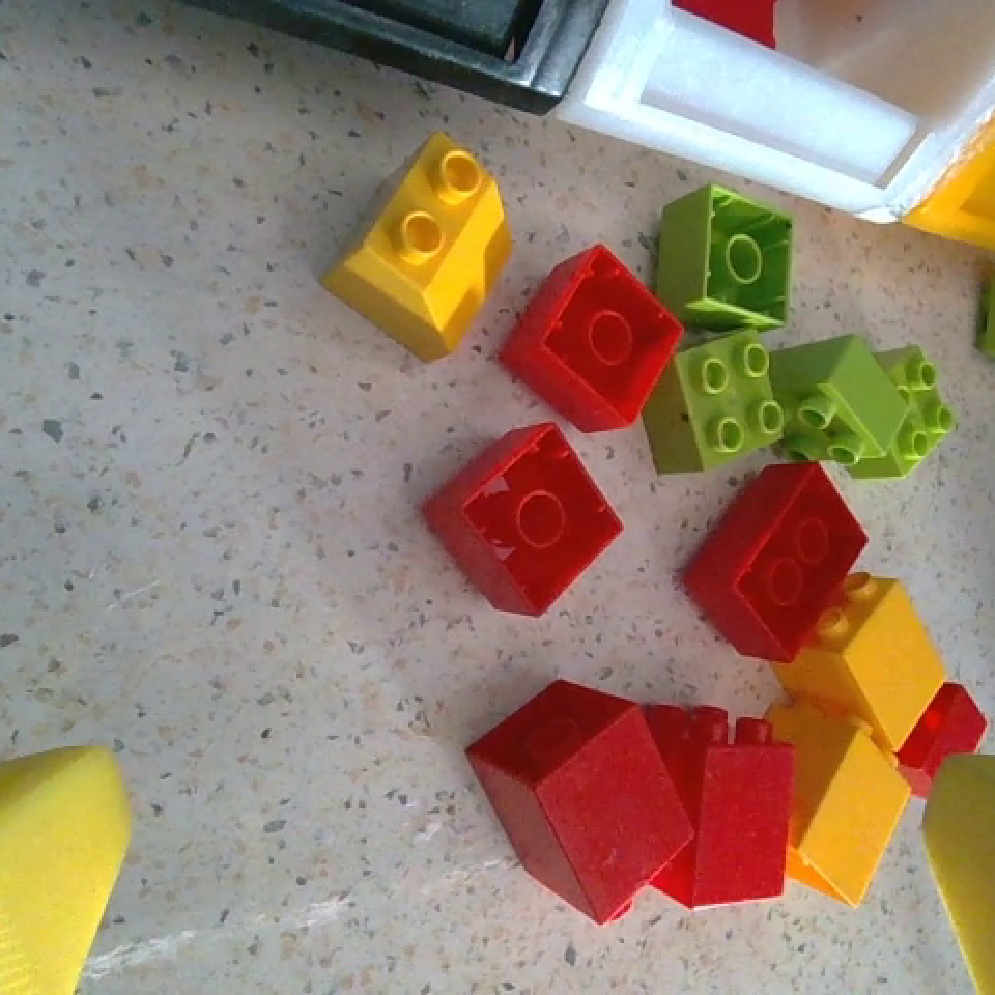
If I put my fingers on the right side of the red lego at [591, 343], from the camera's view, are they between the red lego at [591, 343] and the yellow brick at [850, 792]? yes
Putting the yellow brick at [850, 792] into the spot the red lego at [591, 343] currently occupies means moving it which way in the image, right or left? left
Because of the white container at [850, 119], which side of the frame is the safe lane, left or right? left
